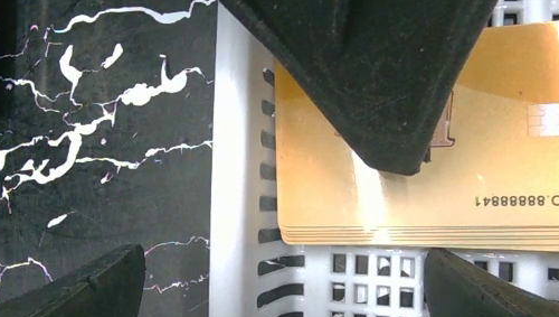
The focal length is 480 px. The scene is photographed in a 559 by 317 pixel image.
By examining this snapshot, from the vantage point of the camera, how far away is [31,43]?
207 mm

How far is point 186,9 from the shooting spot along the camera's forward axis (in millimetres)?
187

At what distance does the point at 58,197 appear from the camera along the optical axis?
0.20 m

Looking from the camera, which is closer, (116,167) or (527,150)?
(527,150)

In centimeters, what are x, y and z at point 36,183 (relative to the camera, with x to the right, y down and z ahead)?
(-10.0, 1.0, 20.0)

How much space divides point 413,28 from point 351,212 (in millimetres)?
68

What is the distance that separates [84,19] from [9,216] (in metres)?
0.09

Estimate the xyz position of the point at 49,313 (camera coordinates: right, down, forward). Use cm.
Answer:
(-4.4, 3.0, 9.1)

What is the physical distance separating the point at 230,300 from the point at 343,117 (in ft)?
0.19

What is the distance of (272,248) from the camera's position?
0.15 m

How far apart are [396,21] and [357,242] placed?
0.08 meters

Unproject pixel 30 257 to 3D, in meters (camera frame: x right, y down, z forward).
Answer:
(-0.102, 0.041, 0.197)

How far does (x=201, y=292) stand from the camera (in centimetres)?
17.4

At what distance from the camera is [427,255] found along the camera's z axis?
0.14 m

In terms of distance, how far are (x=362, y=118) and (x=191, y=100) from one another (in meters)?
0.09

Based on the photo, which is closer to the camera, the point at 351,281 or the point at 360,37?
the point at 360,37

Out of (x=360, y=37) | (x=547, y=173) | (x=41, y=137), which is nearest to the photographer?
(x=360, y=37)

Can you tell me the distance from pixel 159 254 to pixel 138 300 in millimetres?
39

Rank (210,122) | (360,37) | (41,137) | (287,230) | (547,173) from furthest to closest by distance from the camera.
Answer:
(41,137) > (210,122) > (287,230) > (547,173) > (360,37)

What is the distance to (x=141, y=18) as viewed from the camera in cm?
19.3

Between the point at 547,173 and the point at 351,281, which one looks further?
the point at 351,281

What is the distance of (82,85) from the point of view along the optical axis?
0.648ft

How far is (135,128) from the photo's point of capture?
0.19 meters
